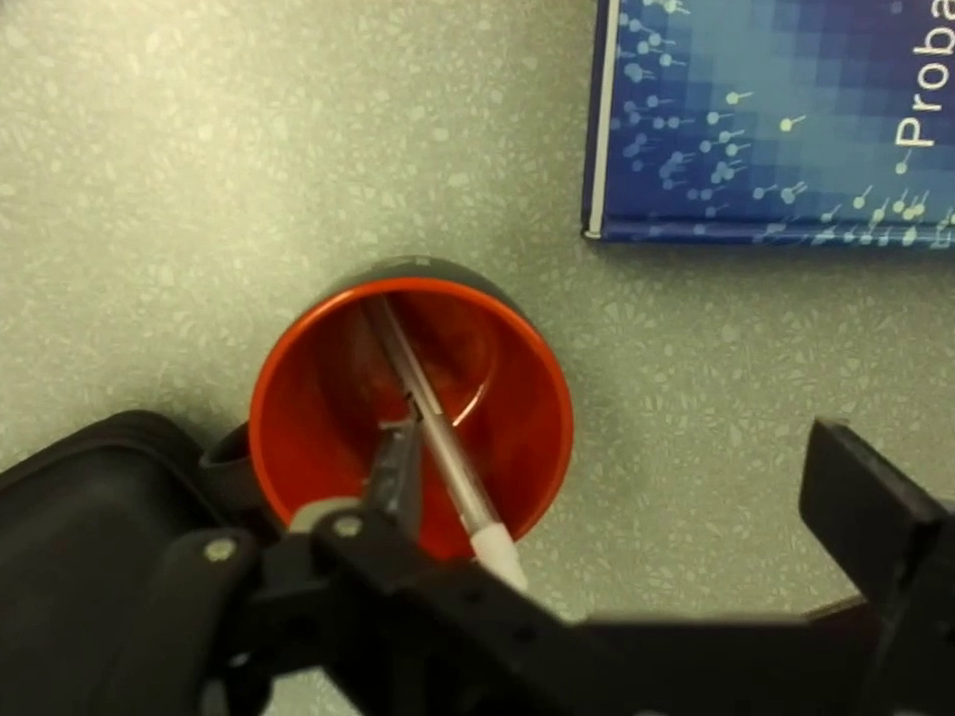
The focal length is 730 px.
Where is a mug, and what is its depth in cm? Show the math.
Pixel: (567, 418)
Edges: (252, 393), (572, 415)
Size in pixels = √((572 − 252)² + (415 − 393)²) = 321 px
Physical size ≈ 8.6 cm
Depth = focal length × physical size / size in pixels = 730 × 8.6 / 321 = 19.6 cm
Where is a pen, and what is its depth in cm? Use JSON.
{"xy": [454, 460], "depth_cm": 22.0}
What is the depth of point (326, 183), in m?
0.261
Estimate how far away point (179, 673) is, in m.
0.085
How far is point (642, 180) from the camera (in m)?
0.230
